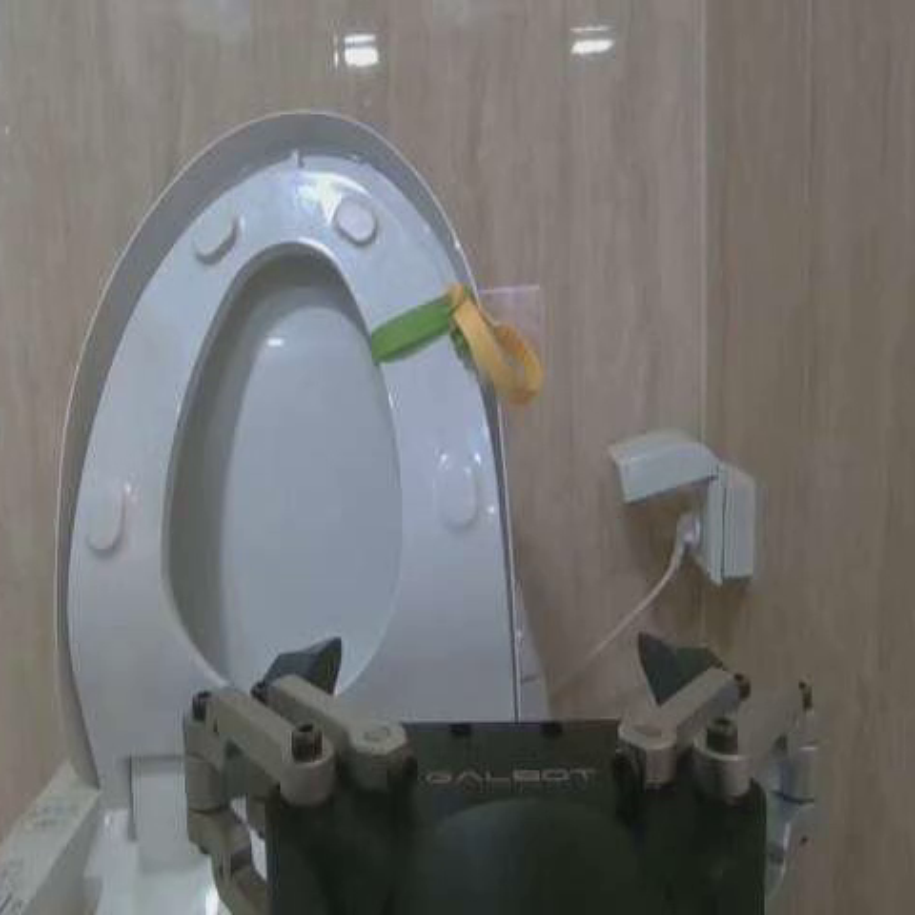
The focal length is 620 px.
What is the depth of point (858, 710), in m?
0.582
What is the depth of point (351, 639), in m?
0.539
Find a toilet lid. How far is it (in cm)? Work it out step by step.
Position in the image: (275, 490)
Opposite edges: (61, 469), (496, 432)
Span in the image = sqrt((496 - 61)**2 + (469 - 432)**2) = 437 px
Real span ~ 36.5 cm
Distance from the camera = focal length * real span / span in the image = 620 * 36.5 / 437 = 51.8 cm
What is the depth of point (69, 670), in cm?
50.6
